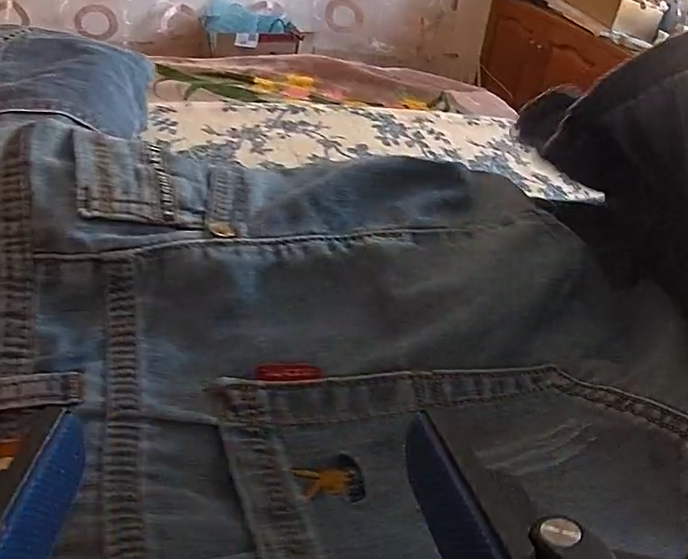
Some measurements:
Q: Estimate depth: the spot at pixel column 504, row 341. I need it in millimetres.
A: 213
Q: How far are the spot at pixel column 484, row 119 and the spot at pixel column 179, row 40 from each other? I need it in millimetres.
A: 1707
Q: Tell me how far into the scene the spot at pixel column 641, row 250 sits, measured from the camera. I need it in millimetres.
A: 251
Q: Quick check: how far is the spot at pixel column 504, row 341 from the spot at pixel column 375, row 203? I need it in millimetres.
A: 83
